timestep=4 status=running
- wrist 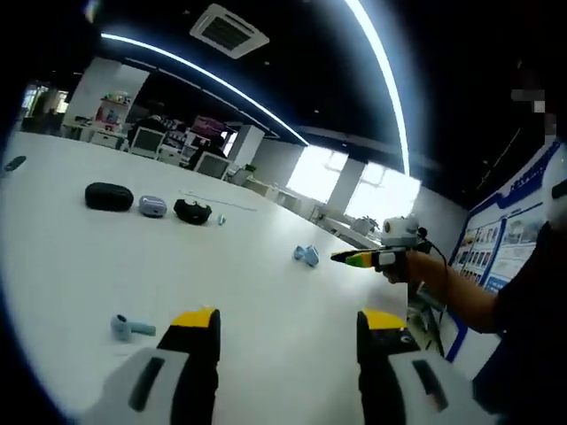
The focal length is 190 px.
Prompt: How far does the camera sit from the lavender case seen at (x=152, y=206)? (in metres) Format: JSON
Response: {"answer_m": 0.23}

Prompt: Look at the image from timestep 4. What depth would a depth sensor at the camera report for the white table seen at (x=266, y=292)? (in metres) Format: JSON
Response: {"answer_m": 0.21}

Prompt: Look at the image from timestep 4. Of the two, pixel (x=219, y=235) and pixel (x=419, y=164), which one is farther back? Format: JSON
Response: {"answer": "pixel (x=419, y=164)"}

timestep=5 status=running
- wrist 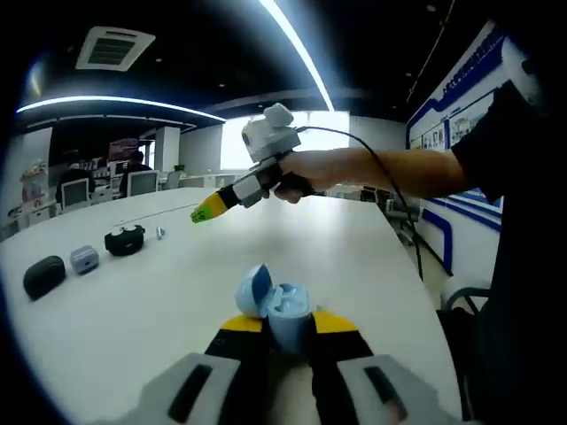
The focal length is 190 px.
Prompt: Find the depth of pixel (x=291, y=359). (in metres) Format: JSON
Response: {"answer_m": 0.09}

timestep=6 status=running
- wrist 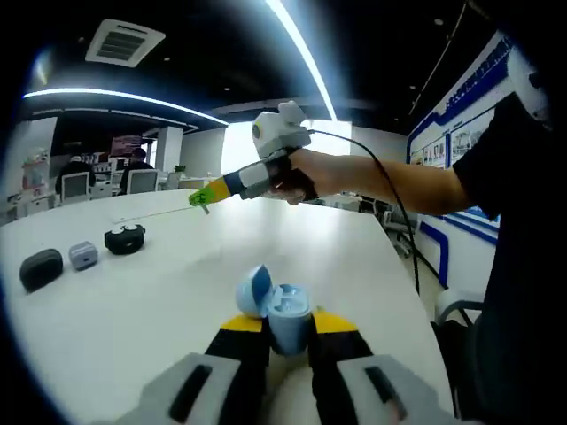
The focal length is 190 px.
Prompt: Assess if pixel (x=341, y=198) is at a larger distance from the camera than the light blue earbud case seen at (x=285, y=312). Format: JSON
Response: {"answer": true}

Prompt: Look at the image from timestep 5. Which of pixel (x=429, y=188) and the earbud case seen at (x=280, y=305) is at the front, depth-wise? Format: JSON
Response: {"answer": "earbud case seen at (x=280, y=305)"}

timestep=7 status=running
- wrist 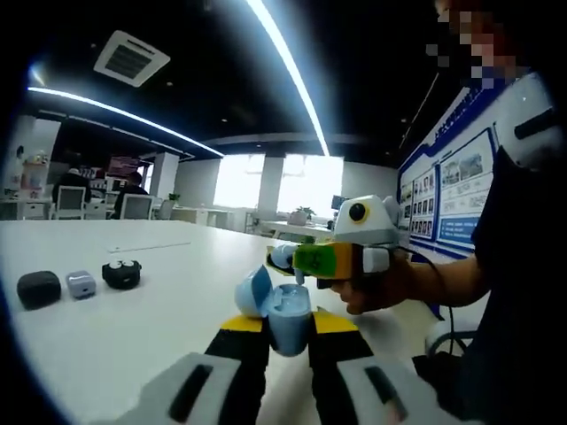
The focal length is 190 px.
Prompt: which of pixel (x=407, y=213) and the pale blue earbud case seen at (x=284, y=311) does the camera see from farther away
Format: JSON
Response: {"answer": "pixel (x=407, y=213)"}

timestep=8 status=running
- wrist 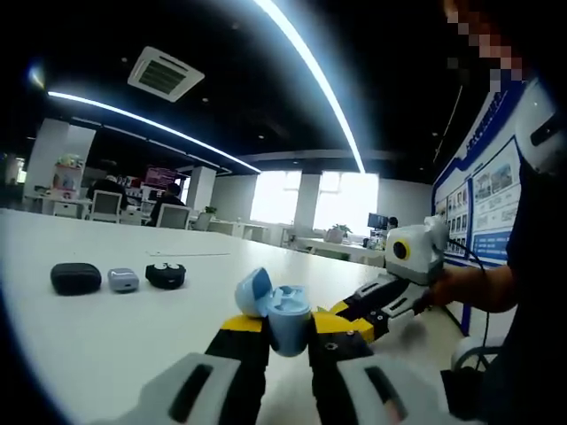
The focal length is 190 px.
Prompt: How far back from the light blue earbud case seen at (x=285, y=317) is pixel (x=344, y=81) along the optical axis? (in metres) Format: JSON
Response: {"answer_m": 1.68}

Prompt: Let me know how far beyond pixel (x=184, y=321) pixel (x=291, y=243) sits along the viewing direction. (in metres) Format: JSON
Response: {"answer_m": 4.85}

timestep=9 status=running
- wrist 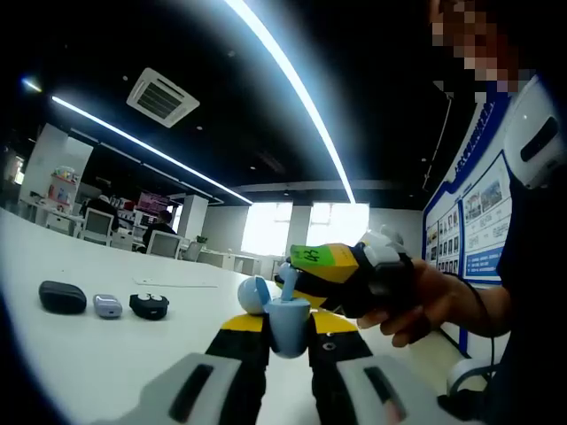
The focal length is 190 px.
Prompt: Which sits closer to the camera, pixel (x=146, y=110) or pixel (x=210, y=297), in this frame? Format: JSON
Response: {"answer": "pixel (x=210, y=297)"}

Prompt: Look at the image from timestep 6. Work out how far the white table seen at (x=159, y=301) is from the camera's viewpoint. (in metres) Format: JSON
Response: {"answer_m": 0.13}

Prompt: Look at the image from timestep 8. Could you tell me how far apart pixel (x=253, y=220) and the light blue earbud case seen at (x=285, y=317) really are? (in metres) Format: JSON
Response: {"answer_m": 5.92}

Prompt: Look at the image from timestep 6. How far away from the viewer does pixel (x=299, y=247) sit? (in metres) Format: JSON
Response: {"answer_m": 0.31}

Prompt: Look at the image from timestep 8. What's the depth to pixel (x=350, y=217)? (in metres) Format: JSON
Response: {"answer_m": 4.69}

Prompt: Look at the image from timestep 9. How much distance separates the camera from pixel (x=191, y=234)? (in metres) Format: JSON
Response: {"answer_m": 5.93}

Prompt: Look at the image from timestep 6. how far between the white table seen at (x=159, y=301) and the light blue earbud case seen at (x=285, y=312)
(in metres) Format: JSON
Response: {"answer_m": 0.12}

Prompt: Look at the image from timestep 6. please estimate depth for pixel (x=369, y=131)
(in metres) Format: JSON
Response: {"answer_m": 4.08}

